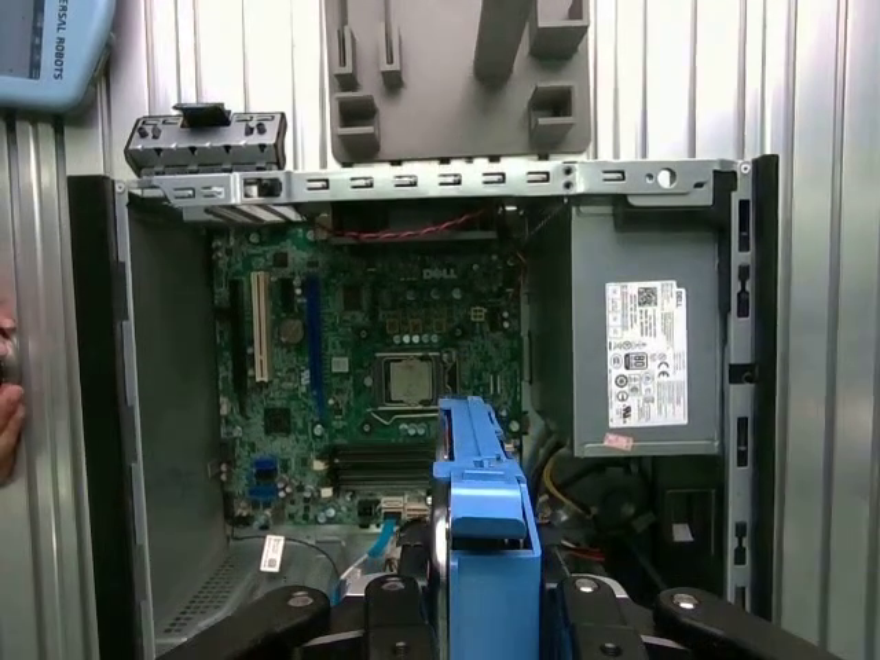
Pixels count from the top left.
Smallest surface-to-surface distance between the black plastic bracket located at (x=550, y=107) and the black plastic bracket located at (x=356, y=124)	11.5 centimeters
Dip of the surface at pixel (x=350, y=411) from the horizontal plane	0 degrees
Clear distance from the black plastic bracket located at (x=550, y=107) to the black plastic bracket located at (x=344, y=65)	13.3 centimeters
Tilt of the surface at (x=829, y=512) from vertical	90 degrees
